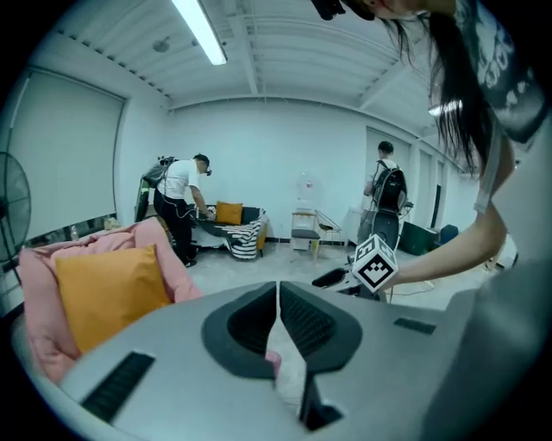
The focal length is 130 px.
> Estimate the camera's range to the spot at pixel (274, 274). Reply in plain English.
I'd say 1.50m.
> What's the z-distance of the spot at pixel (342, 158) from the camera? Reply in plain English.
Maybe 2.07m.
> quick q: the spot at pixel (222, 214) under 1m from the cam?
no
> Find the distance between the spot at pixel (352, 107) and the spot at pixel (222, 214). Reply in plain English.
I'd say 3.06m.
